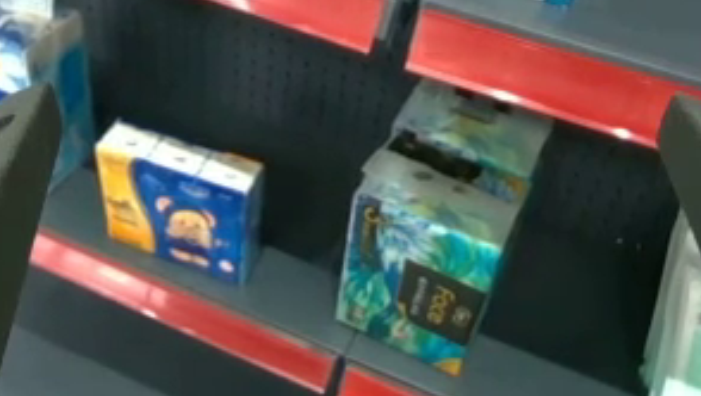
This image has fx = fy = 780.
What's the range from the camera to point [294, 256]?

approx. 33.7 inches

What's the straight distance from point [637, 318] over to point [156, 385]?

approx. 25.8 inches

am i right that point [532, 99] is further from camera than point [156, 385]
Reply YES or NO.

NO

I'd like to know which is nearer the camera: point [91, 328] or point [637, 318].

point [637, 318]

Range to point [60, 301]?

approx. 47.1 inches

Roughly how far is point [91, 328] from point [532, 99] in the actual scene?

approx. 35.0 inches

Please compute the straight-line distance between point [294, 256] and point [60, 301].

approx. 20.6 inches

